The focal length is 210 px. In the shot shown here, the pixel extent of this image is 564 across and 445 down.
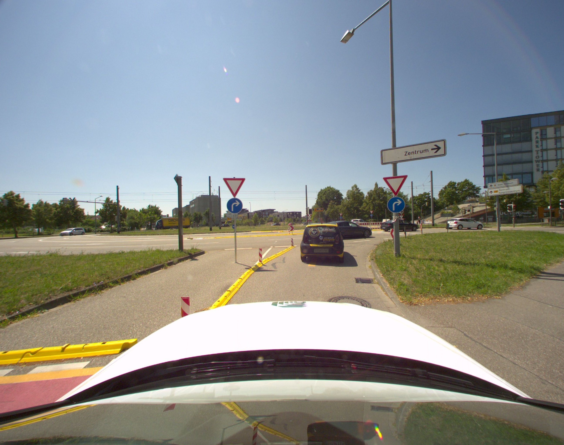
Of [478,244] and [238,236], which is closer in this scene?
[478,244]

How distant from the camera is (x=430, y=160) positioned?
758 cm

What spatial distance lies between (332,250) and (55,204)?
7345cm

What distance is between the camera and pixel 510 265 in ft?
20.3

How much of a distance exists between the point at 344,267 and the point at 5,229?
102909mm

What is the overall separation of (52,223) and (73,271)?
248 feet

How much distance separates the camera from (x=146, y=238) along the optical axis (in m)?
21.7

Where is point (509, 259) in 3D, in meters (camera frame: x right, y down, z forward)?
(7.06, 1.20, 6.67)

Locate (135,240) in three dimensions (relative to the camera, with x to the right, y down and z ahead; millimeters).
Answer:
(-14030, 1784, 19733)

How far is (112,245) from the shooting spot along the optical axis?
1585 cm

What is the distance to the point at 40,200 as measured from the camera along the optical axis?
5465 centimetres

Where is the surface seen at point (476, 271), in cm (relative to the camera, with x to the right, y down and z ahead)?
(497, 130, 550)

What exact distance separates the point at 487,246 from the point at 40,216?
3293 inches

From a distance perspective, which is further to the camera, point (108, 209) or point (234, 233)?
point (108, 209)

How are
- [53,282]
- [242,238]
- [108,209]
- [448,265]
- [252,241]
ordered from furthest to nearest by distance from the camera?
[108,209] → [242,238] → [252,241] → [448,265] → [53,282]

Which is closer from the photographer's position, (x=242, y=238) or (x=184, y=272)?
(x=184, y=272)

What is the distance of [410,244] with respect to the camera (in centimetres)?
1020

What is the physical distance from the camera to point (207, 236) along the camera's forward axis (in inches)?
908

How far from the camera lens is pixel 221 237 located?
2020 cm

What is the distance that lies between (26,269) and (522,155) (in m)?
92.2

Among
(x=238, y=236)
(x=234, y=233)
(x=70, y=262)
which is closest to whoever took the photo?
(x=70, y=262)

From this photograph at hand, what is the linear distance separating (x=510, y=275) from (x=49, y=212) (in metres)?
84.2

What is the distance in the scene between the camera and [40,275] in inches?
233
